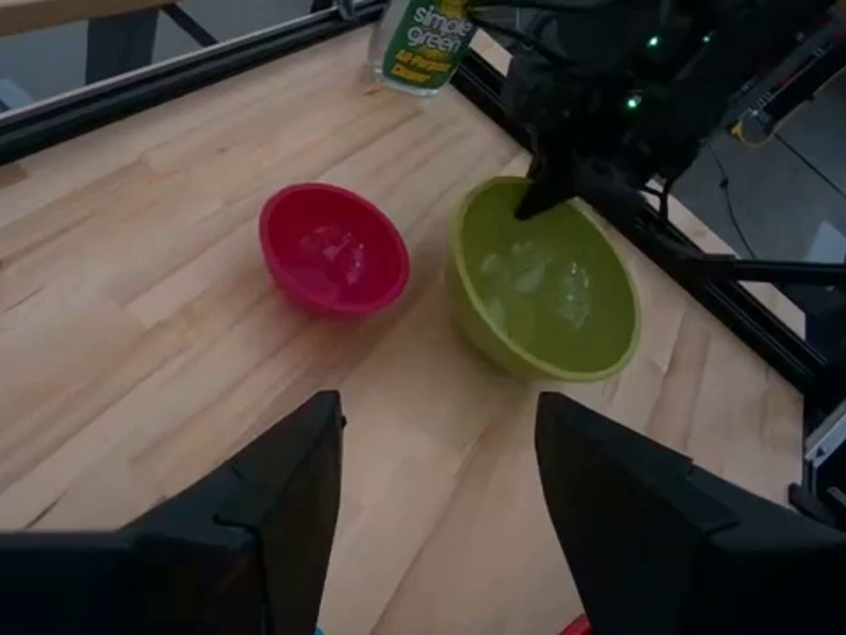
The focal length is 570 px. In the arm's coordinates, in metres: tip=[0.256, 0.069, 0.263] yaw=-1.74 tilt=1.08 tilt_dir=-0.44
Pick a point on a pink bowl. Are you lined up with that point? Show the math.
Pink bowl: pixel (335, 247)
Where the gripper would land, going straight down: below the picture
Offset right in the picture ≈ 0.048 m
Offset up in the picture ≈ 0.291 m
Picture right, in the arm's axes = (cos(yaw), sin(yaw)) = (cos(-1.74), sin(-1.74)) = (-0.168, -0.986)
Picture up, in the arm's axes = (-sin(yaw), cos(yaw)) = (0.986, -0.168)
Move = offset right × picture right + offset up × picture up = 0.048 × (-0.168, -0.986) + 0.291 × (0.986, -0.168) = (0.279, -0.096) m
Goal = tip + move = (0.256, 0.069) + (0.279, -0.096) = (0.535, -0.027) m
Distance to move = √(0.279² + (-0.096)²) = 0.295 m
Lined up (within 0.02 m)? 0.295 ≥ 0.02, so no
